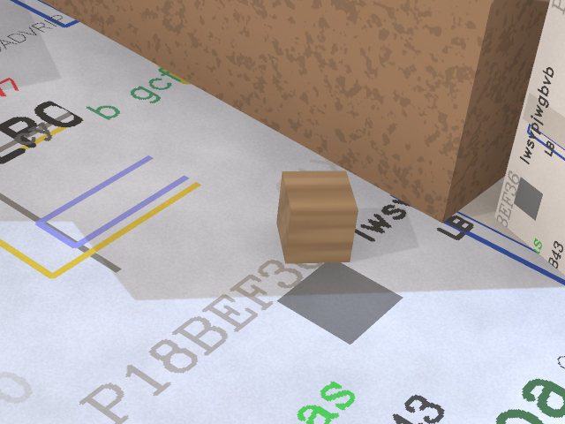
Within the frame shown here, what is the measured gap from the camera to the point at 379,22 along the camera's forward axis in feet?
1.153

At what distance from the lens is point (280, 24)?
38.0 centimetres

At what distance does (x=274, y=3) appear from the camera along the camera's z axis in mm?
377

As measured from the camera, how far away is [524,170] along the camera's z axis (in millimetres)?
354

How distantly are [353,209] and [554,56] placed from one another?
0.238ft

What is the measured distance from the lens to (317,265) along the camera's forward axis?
347 mm

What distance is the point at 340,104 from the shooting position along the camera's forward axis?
14.84 inches

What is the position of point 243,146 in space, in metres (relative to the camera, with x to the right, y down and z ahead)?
(-0.013, -0.023, 0.394)

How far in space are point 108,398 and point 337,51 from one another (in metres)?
0.137

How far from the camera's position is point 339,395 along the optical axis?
305mm

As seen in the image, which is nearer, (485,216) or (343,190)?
(343,190)

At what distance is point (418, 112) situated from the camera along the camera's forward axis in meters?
0.356

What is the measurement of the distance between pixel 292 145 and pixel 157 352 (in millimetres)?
111

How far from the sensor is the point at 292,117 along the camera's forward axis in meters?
0.394

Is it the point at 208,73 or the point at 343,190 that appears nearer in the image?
the point at 343,190

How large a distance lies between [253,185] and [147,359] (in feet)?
0.286

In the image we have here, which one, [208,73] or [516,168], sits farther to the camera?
[208,73]

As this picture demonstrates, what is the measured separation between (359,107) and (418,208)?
0.125 ft

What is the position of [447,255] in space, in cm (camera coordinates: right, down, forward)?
(5.1, 1.4, 35.6)

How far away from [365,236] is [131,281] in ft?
0.248

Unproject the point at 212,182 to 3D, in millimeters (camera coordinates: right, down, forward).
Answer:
(-23, -10, 376)

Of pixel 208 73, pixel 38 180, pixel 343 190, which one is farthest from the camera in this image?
pixel 208 73

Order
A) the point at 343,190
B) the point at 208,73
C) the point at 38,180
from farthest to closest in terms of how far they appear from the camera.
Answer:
the point at 208,73 → the point at 38,180 → the point at 343,190
